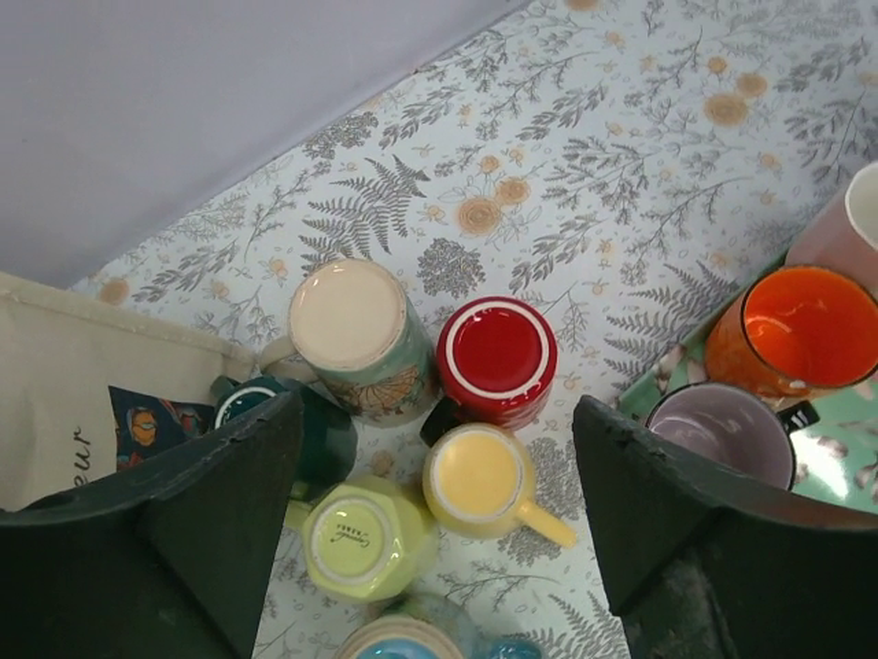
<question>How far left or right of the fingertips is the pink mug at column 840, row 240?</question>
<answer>26.5 centimetres right</answer>
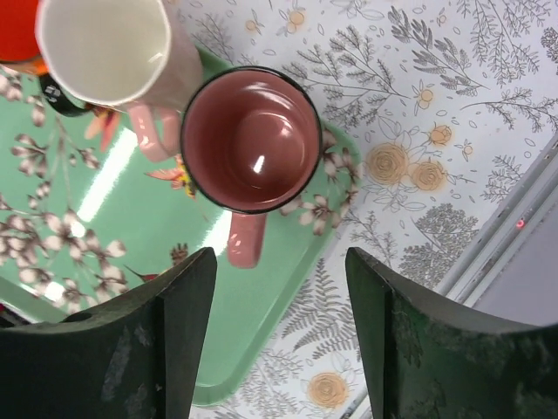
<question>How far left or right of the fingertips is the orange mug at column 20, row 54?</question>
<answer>18.1 centimetres left</answer>
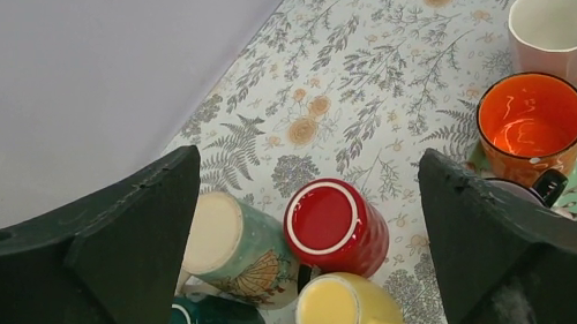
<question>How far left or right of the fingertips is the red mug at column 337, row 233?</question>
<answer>2.4 centimetres right</answer>
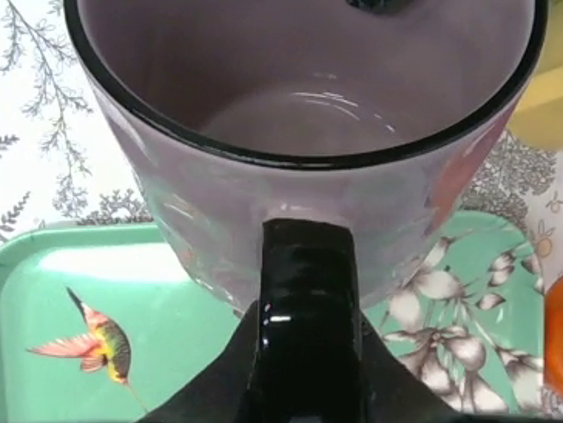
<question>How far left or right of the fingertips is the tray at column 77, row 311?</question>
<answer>12.1 centimetres left</answer>
